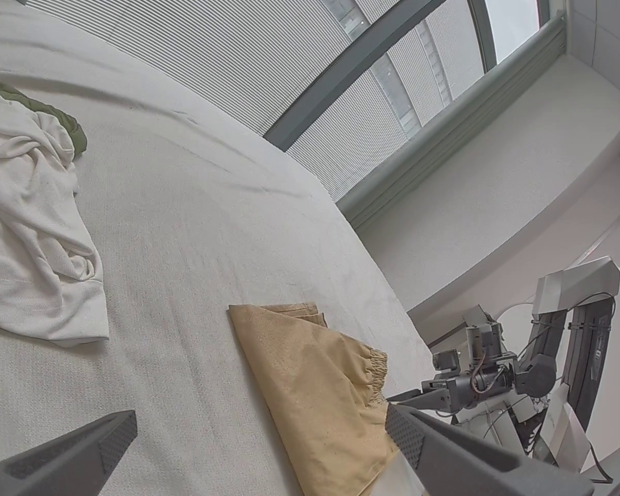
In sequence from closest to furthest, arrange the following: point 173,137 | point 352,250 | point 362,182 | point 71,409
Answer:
point 71,409 < point 173,137 < point 352,250 < point 362,182

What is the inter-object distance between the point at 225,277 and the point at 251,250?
0.105 meters

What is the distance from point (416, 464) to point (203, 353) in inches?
8.67

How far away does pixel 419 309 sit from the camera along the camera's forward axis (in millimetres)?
2093

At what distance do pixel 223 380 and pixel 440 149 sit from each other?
2.139m

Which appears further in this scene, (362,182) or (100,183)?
(362,182)

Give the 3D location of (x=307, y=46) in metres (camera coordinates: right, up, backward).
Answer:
(0.028, 1.015, -1.197)

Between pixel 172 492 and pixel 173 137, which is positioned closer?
pixel 172 492

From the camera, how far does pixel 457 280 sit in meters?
1.904

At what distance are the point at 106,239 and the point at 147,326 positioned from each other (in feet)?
0.339

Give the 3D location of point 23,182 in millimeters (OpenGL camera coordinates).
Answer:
(-214, 60, -130)

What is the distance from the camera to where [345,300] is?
62.0 cm

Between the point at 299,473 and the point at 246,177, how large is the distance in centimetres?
61.8

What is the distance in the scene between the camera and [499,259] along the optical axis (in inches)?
78.83

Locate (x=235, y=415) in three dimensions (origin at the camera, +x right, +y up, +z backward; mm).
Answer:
(-65, -158, -213)

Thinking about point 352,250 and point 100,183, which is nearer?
point 100,183

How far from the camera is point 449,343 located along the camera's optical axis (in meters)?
2.233

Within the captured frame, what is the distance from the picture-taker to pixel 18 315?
0.109 metres

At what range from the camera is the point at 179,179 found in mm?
401

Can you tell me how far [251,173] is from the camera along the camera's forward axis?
0.703m

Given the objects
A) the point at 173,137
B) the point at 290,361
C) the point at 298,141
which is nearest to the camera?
the point at 290,361

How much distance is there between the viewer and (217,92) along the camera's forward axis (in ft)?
3.729

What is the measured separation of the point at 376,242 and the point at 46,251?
2140 millimetres
